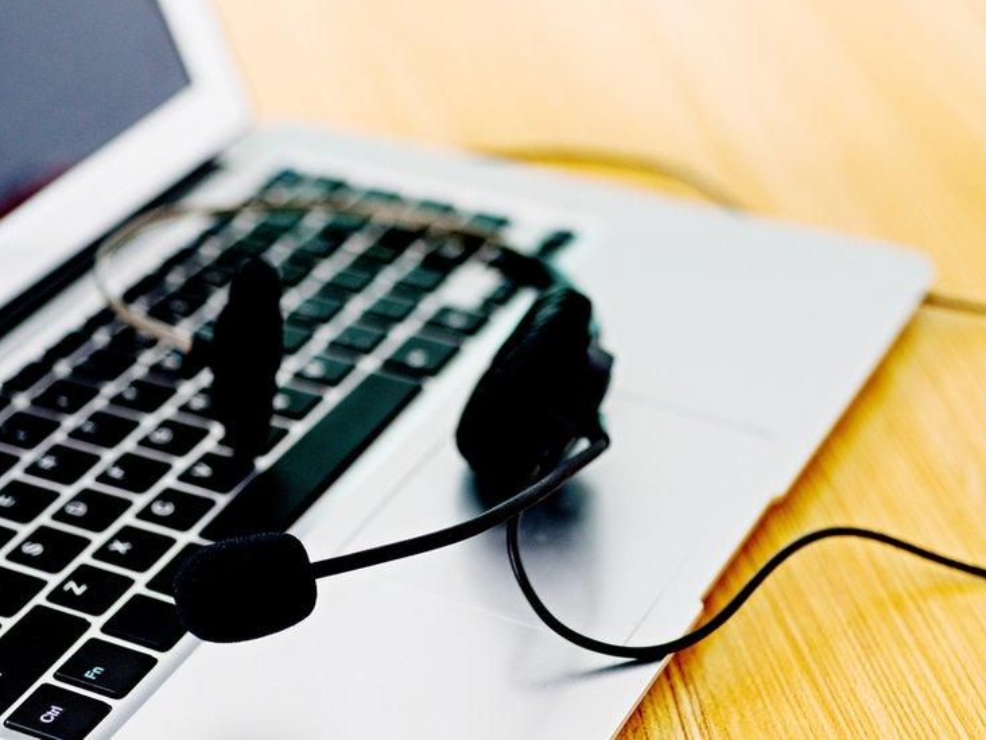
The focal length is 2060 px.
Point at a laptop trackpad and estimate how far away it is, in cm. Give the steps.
Location: (598, 526)
Opposite edges: (327, 607), (772, 494)
Span in pixels = sqrt((772 - 327)^2 + (607 - 494)^2) = 459 px
Real span: about 11.2 cm
Distance from the camera = focal length * real span / span in pixels = 2060 * 11.2 / 459 = 50.3 cm
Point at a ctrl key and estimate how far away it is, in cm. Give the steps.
Location: (57, 713)
Opposite edges: (7, 717), (111, 711)
Span in pixels = sqrt((111 - 7)^2 + (717 - 711)^2) = 104 px
Real span: about 2.3 cm
Distance from the camera = focal length * real span / span in pixels = 2060 * 2.3 / 104 = 45.6 cm
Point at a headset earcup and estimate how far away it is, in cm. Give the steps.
Location: (536, 394)
Opposite edges: (485, 488), (585, 297)
Span in pixels = sqrt((585 - 485)^2 + (488 - 297)^2) = 216 px
Real span: about 5.3 cm
Distance from the camera = focal length * real span / span in pixels = 2060 * 5.3 / 216 = 50.5 cm
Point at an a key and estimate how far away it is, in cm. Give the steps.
Location: (313, 458)
Opposite edges: (213, 539), (407, 380)
Span in pixels = sqrt((407 - 213)^2 + (539 - 380)^2) = 251 px
Real span: about 6.4 cm
Distance from the camera = focal length * real span / span in pixels = 2060 * 6.4 / 251 = 52.5 cm
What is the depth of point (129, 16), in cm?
62.3
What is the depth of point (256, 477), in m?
0.517
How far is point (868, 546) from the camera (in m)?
0.505
